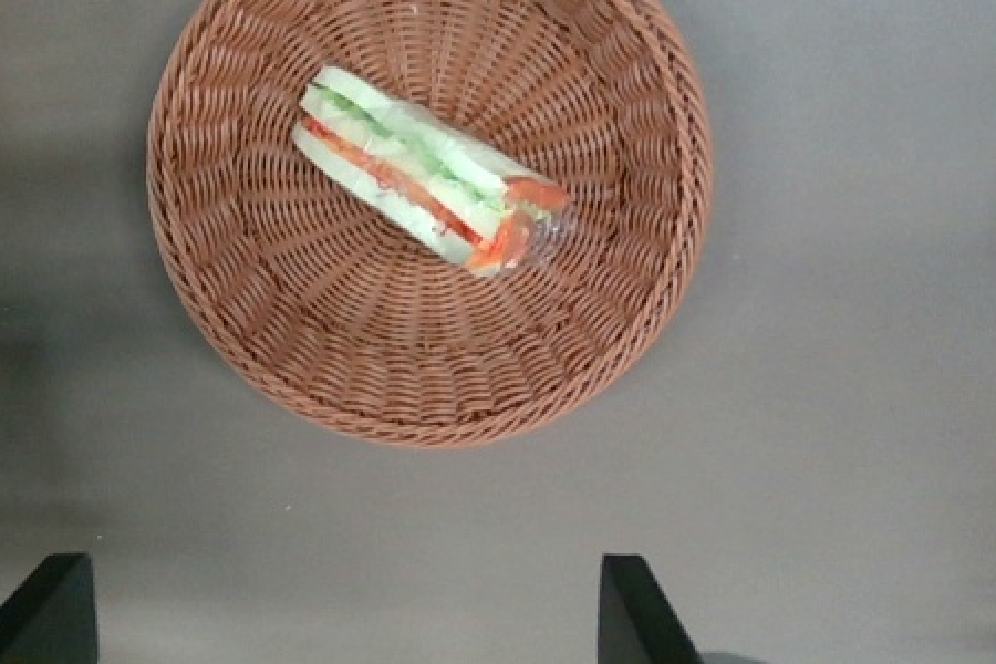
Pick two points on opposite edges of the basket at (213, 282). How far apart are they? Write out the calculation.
Actual span ≈ 29.2 cm
Edges: (147, 169), (711, 169)
Span in pixels = 711 - 147 = 564 px
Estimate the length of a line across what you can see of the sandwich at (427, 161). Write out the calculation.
Actual span ≈ 5.2 cm
Edges: (392, 221), (448, 126)
Span in pixels = sqrt((448 - 392)^2 + (221 - 126)^2) = 110 px
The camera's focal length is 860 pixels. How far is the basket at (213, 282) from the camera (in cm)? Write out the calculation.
Depth = focal length * actual span / span in pixels = 860 * 29.2 / 564 = 44.5 cm
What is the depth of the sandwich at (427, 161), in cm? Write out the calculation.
Depth = focal length * actual span / span in pixels = 860 * 5.2 / 110 = 40.7 cm
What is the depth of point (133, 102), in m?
0.495
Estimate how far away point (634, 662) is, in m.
0.122
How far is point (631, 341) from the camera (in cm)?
46.8
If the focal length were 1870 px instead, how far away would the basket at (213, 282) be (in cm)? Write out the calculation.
Depth = focal length * actual span / span in pixels = 1870 * 29.2 / 564 = 96.8 cm
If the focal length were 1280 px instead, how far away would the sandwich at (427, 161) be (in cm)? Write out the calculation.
Depth = focal length * actual span / span in pixels = 1280 * 5.2 / 110 = 60.5 cm
